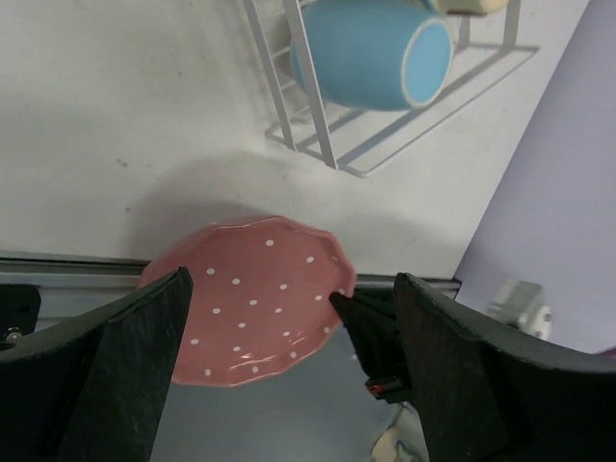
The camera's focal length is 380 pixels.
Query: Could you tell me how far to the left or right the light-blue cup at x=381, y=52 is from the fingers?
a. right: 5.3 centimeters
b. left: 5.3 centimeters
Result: a
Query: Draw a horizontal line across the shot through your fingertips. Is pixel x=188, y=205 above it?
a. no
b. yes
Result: b
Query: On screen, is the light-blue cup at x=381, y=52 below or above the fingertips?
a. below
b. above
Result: b
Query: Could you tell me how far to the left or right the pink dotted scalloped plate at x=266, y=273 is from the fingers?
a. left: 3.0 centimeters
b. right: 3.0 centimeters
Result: a
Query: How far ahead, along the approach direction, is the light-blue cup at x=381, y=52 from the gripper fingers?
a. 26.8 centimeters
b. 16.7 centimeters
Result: b
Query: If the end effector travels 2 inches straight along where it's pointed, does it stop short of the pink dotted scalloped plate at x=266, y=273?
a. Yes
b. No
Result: a
